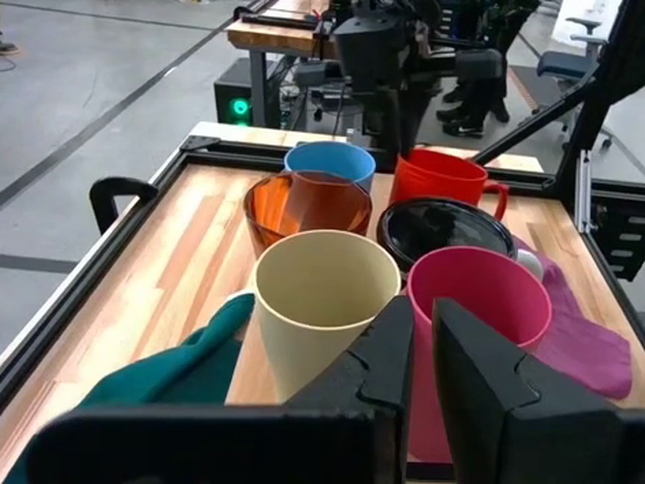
<question>Does the TCP fall short of the magenta cup at (469, 274) after 14 in along its heading? Format: JSON</question>
<answer>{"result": false}</answer>
<question>Does the TCP fall short of the red mug at (432, 175) after 20 in along its heading? Format: JSON</question>
<answer>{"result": false}</answer>
<question>Does the TCP fall short of the blue cup at (338, 157) after 20 in along its heading? Format: JSON</question>
<answer>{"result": false}</answer>
<question>How far is the red mug at (432, 175) displaced sideways from the gripper fingers in inches? Format: JSON Use signs: + is left.</question>
<answer>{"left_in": -1.1}</answer>
<question>In which direction and by how much should the end effector translate sideways to align with the magenta cup at (469, 274) in inches? Format: JSON Count left as positive.</question>
<answer>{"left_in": -1.5}</answer>
